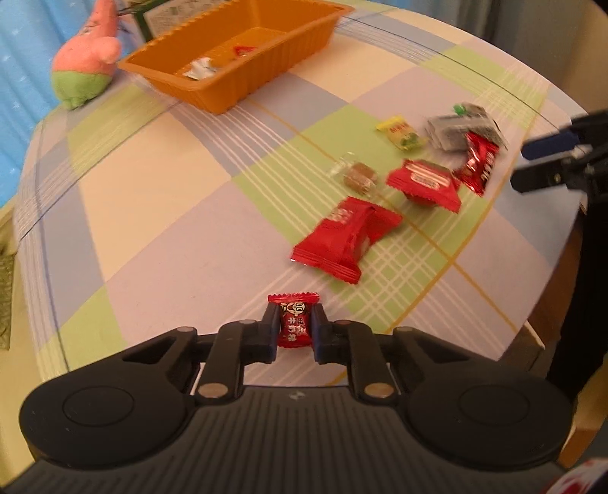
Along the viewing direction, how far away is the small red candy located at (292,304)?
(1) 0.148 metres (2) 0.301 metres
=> (1)
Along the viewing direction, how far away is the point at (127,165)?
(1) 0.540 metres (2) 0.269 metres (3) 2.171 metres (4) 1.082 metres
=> (2)
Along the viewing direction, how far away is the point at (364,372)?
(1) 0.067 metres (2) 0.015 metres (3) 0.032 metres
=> (1)
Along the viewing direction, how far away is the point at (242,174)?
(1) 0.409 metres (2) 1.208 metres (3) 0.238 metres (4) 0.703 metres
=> (3)
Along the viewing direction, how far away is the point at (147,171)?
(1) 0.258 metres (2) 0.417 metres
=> (1)
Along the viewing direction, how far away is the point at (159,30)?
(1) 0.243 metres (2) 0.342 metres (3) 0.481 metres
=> (2)
